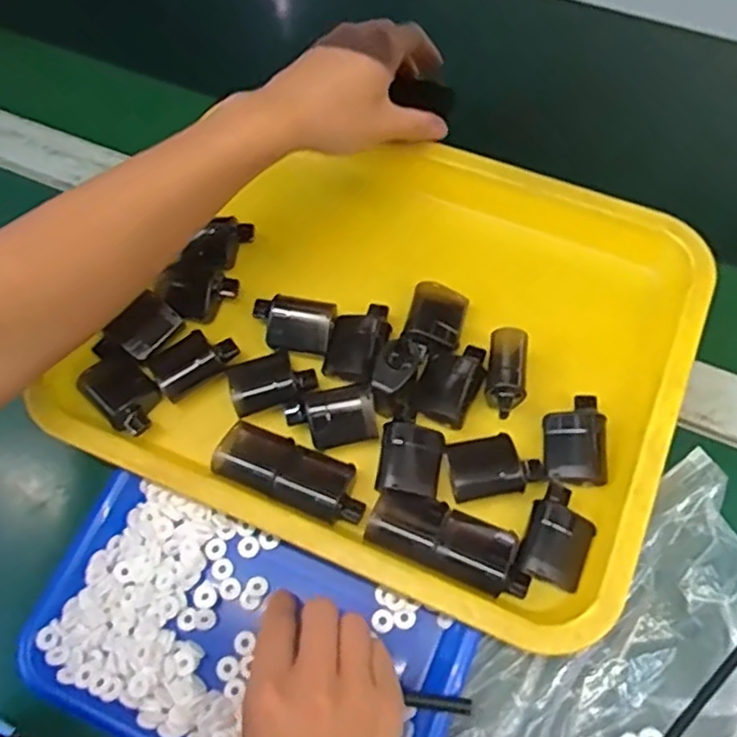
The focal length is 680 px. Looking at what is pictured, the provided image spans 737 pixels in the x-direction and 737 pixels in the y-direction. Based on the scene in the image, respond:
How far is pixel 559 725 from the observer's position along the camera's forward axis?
15.42 inches

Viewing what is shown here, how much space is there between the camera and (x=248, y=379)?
460 millimetres

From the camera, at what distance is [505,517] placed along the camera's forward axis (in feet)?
1.331

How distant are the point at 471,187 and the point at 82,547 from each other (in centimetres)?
35.2

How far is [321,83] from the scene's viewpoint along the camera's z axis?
43.0 centimetres

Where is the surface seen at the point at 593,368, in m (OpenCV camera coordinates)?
(0.146, 0.000, 0.445)

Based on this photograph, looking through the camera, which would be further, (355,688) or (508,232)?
(508,232)

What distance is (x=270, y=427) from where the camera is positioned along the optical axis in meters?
0.437

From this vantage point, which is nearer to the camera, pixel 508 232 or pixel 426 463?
pixel 426 463

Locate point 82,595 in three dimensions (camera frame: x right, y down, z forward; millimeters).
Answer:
(-176, 140, 421)

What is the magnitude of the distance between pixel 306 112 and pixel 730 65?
387 millimetres

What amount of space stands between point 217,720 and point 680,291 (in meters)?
0.386

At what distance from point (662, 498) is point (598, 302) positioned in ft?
0.435

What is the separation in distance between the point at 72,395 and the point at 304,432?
15.8 cm

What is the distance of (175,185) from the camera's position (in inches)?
15.45

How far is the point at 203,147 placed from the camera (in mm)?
410

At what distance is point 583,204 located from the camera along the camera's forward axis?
18.69 inches

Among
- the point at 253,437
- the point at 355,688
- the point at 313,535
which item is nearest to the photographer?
the point at 355,688

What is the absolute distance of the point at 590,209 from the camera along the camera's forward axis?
47.3 cm

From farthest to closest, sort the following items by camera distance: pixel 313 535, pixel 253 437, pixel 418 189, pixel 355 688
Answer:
pixel 418 189 > pixel 253 437 > pixel 313 535 > pixel 355 688

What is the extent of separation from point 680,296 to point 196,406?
32.4cm

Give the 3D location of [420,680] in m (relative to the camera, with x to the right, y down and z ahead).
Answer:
(0.031, 0.183, 0.402)
